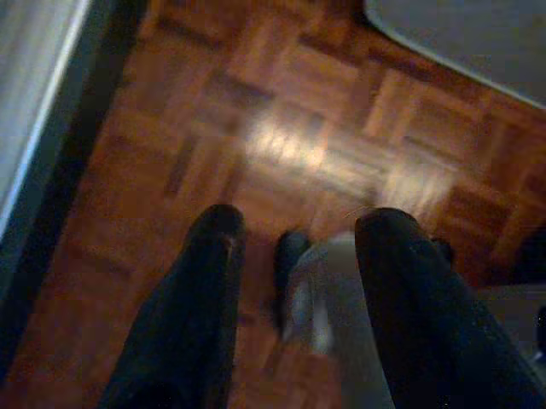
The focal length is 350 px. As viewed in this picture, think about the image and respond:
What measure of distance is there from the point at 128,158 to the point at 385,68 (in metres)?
0.48

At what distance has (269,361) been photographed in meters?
0.65

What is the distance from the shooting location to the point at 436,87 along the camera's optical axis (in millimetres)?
614

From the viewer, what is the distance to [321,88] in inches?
24.07

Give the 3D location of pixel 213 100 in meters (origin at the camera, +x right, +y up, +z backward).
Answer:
(-0.109, 0.180, -0.608)

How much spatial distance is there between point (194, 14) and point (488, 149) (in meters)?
0.58

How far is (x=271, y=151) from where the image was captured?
619 mm

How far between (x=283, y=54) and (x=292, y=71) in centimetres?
3.3

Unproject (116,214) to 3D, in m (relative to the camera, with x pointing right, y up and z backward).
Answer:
(-0.281, -0.018, -0.612)

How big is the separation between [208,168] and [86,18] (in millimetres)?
278

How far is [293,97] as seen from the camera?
0.61 metres

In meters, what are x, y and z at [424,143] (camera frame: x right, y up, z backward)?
(0.269, 0.109, -0.628)

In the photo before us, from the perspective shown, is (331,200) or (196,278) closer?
(196,278)

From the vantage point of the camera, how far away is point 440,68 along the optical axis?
1.981 feet

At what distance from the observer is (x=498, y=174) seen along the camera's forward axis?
2.094ft

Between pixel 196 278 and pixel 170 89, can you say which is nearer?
pixel 196 278

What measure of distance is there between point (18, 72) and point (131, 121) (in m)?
0.17

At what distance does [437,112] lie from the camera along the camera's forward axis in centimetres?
62.2

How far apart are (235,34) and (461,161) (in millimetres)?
466

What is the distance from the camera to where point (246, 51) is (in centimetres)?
60.3
